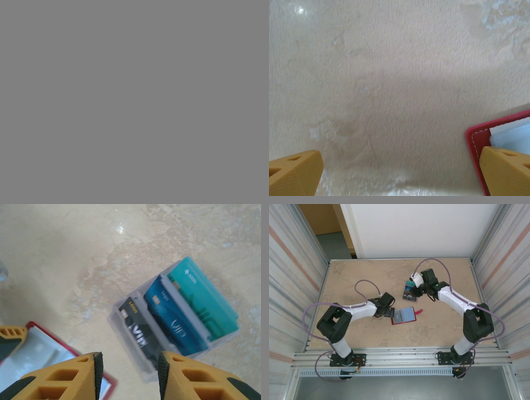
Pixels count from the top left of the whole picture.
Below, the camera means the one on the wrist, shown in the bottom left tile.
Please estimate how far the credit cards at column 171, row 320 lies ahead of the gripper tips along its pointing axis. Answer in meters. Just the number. 0.084
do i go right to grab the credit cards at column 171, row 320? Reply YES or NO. YES.
